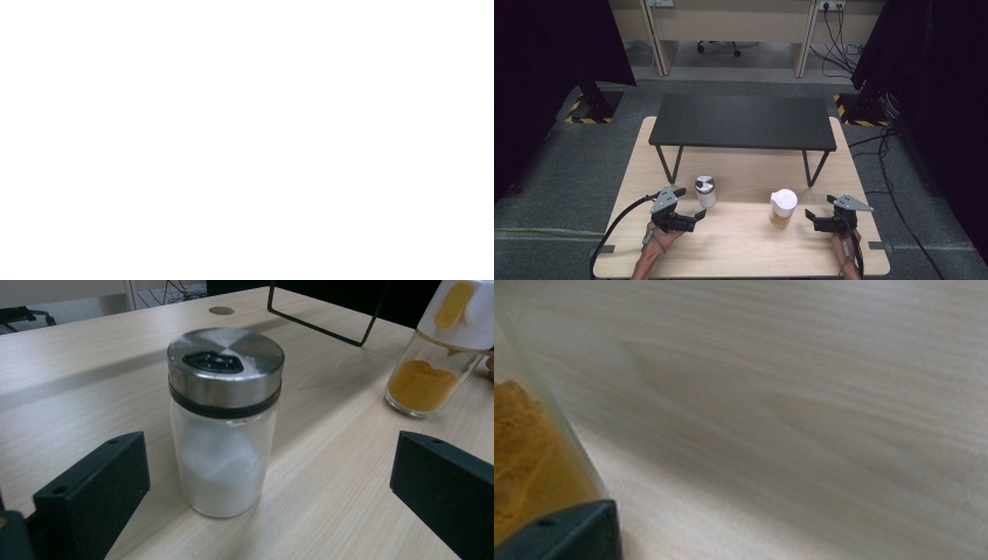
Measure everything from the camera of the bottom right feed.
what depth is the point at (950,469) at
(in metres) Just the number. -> 0.202
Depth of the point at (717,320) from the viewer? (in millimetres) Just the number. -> 323
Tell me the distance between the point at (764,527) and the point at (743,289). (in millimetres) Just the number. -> 182
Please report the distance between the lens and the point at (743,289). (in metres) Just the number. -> 0.348
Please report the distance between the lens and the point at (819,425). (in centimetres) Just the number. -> 23.9
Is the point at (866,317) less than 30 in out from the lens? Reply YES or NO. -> YES
